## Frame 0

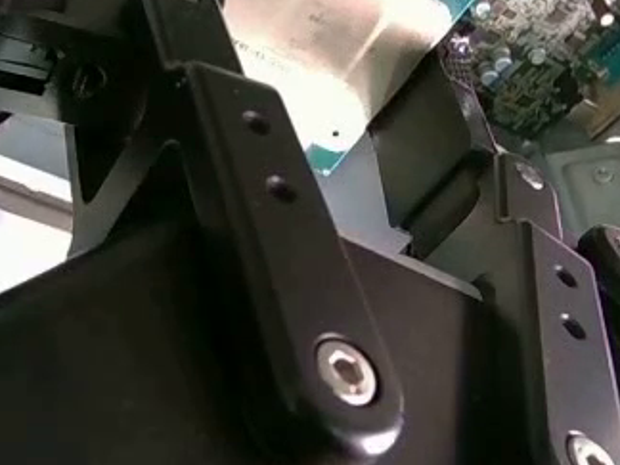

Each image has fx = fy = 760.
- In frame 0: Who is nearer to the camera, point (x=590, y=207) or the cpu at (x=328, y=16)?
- the cpu at (x=328, y=16)
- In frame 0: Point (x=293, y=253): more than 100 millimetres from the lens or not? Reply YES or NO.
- NO
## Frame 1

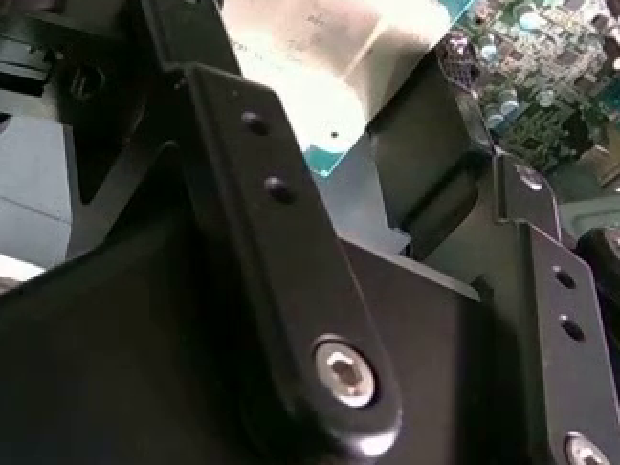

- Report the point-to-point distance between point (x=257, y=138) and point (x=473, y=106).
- 67 millimetres
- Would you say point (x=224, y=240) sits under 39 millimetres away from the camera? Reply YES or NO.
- NO
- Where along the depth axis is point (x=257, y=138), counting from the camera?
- 89 millimetres
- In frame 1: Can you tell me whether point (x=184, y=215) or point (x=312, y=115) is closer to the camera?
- point (x=184, y=215)
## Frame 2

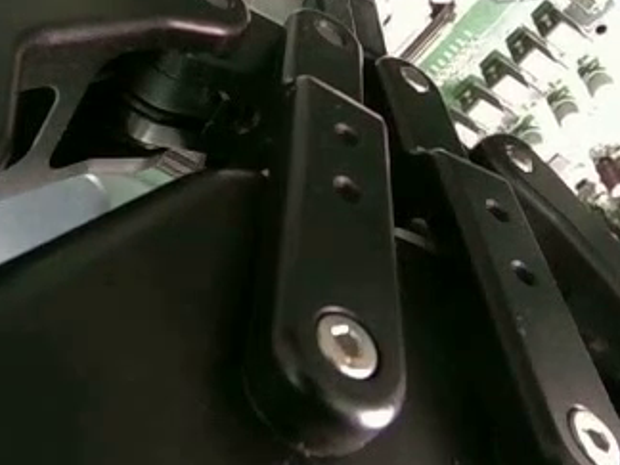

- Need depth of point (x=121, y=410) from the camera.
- 63 millimetres
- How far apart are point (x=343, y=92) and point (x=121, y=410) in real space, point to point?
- 66 millimetres
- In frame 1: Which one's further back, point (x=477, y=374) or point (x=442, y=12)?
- point (x=442, y=12)
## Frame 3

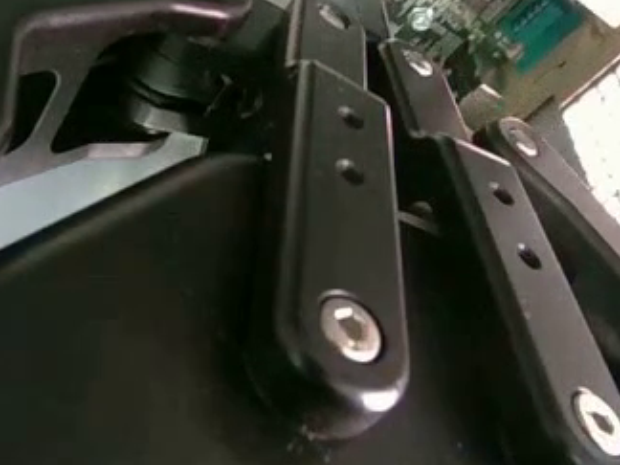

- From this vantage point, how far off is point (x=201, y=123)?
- 118 millimetres
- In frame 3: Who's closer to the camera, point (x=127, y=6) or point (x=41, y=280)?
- point (x=41, y=280)
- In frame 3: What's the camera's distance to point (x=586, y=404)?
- 83 millimetres
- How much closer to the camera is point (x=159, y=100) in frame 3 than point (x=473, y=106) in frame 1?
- 29 millimetres
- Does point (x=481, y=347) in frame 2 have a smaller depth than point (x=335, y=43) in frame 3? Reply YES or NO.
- YES
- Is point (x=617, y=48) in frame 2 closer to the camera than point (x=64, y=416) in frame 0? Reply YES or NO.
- NO
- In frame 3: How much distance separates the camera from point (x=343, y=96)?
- 107 millimetres
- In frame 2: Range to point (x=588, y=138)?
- 234 millimetres
